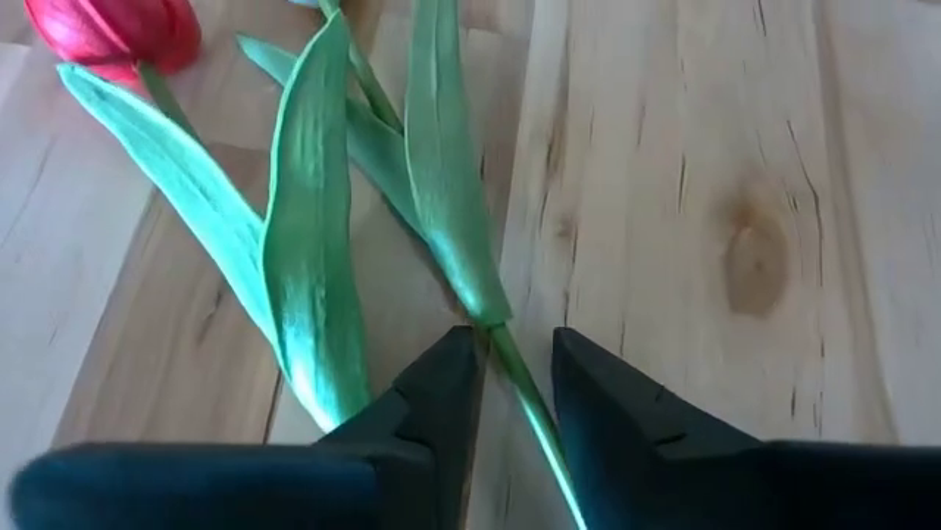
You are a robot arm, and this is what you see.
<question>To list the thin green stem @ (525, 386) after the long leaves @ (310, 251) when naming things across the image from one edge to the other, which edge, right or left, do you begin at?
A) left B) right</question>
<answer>A</answer>
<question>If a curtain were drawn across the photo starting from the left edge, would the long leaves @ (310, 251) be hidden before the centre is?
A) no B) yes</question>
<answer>B</answer>
